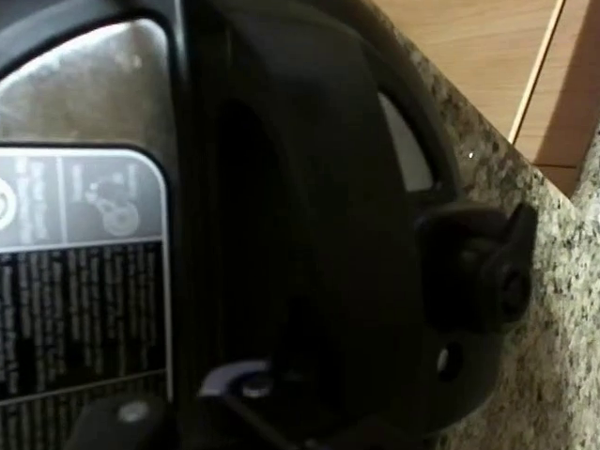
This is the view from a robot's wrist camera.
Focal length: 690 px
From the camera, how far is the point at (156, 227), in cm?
15.6 cm
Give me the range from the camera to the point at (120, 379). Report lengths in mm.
153 mm
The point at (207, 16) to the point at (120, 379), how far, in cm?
8.0 cm
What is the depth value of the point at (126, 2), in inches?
6.0 in
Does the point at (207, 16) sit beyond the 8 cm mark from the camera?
yes
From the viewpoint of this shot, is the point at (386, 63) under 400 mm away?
yes
